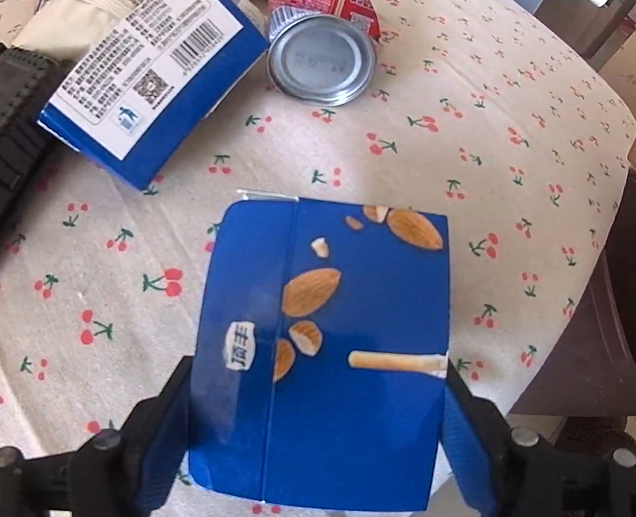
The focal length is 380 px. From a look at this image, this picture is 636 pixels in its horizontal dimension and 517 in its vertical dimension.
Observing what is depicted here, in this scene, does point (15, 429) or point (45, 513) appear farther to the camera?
point (15, 429)

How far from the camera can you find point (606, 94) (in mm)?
288

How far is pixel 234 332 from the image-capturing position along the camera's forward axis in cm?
9.9

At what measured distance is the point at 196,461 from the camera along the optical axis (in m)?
0.090

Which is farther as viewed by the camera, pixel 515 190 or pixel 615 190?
pixel 615 190

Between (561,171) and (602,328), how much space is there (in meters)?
0.119

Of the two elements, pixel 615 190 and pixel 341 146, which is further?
pixel 615 190

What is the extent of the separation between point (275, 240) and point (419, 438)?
0.227 ft

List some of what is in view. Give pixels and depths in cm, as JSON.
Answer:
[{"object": "red can", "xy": [324, 39], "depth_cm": 15.2}, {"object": "blue snack box", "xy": [324, 354], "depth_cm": 9.8}, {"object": "cherry-print tablecloth", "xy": [484, 126], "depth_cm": 20.2}, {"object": "blue-and-white box", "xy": [151, 70], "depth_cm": 12.6}]

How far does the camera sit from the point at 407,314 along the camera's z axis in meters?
0.102

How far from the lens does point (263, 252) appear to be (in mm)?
107

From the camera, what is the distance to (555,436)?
0.467 m

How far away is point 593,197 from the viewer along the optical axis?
20.2cm

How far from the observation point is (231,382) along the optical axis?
0.312ft

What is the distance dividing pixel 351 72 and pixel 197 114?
0.247 feet

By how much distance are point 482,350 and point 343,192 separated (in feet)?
0.303

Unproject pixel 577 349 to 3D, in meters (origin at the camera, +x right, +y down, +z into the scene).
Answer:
(0.213, 0.073, 0.252)

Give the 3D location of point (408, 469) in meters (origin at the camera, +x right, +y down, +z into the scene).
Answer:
(0.025, 0.057, 0.090)
